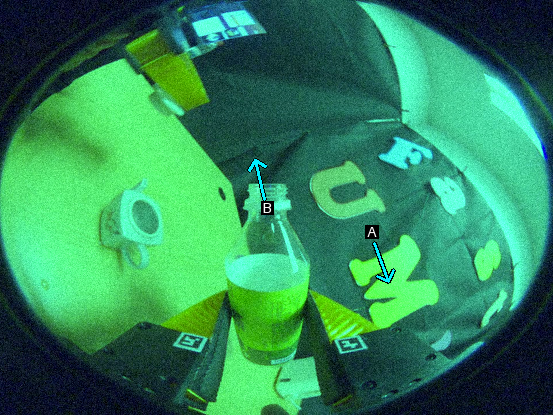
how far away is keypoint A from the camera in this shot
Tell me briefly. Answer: I'd say 0.521 m.
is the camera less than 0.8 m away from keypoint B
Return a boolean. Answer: False
